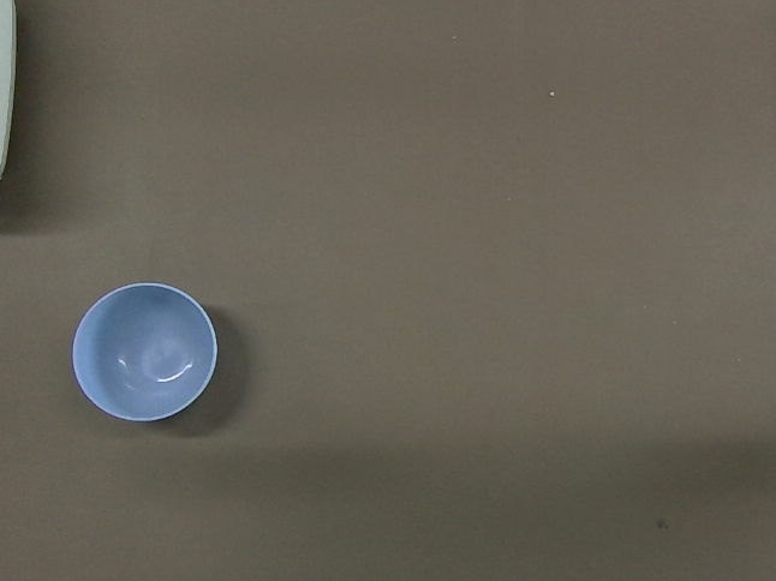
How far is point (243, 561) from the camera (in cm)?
83.1
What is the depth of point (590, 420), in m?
0.848
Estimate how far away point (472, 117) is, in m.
0.887
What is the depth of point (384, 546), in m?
0.834
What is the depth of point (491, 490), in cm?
84.1
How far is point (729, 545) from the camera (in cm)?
83.7
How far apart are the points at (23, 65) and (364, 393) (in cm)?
51.2
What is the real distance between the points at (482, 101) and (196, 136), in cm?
30.9
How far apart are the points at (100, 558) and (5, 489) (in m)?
0.127
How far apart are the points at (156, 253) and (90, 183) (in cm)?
11.0
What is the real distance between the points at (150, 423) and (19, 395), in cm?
15.5
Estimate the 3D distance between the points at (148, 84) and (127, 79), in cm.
2.4
